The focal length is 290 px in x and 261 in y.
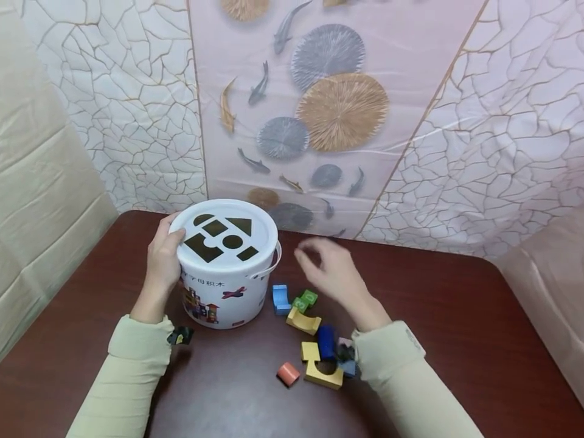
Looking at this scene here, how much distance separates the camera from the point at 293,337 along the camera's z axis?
58.3 centimetres

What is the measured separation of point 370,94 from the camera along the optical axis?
0.497 meters

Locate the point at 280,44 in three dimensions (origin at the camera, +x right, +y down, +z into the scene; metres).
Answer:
(-0.017, -0.289, 0.438)

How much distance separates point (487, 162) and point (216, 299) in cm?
56.0

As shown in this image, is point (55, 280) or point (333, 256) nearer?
point (333, 256)

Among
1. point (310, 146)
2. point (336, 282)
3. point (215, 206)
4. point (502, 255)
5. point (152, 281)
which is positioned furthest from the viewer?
point (502, 255)

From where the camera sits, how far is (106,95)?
516 mm

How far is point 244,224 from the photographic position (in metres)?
0.509

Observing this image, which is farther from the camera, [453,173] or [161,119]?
[453,173]

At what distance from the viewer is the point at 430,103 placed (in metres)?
0.509

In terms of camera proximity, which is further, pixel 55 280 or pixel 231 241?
pixel 55 280

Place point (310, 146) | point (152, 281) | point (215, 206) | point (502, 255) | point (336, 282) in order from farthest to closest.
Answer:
point (502, 255) > point (310, 146) > point (215, 206) > point (336, 282) > point (152, 281)

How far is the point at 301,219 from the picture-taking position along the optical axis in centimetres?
75.2

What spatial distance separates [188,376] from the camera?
493 millimetres

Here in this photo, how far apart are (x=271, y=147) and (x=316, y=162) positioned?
0.313 feet

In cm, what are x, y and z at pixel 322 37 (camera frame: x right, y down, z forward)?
(4.3, -29.0, 43.2)

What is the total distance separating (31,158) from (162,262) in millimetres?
331

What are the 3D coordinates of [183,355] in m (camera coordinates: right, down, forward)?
(-0.199, 0.278, 0.520)

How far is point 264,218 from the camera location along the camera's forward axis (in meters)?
0.515

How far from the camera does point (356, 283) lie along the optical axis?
459mm

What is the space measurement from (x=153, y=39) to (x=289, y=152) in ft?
1.015

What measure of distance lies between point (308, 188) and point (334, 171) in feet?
0.237

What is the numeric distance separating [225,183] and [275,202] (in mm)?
128
